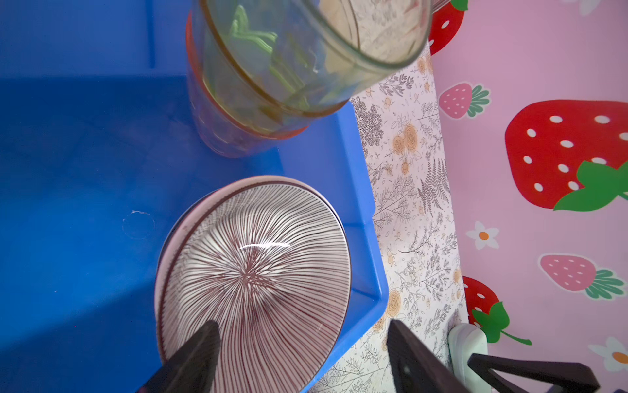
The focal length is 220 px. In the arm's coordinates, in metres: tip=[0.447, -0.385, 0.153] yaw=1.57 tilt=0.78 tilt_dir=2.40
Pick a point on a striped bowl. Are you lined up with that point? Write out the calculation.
Striped bowl: at (255, 271)
Where the gripper would land, going straight down: (246, 292)
Error right in the picture ≈ 0.005 m
Error up in the picture ≈ 0.013 m
Picture right, in the arm's axes = (cos(yaw), sin(yaw)) = (cos(1.57), sin(1.57)) = (0.001, 1.000)
Picture up, in the arm's axes = (-sin(yaw), cos(yaw)) = (-1.000, 0.001)
Move = error right × picture right + error up × picture up = 0.005 × (0.001, 1.000) + 0.013 × (-1.000, 0.001) = (-0.013, 0.005) m
New position = tip + move = (0.447, -0.385) + (-0.013, 0.005) = (0.434, -0.380) m
Distance to move = √((-0.013)² + 0.005²) = 0.014 m
Lined up (within 0.02 m)? 0.014 < 0.02, so yes
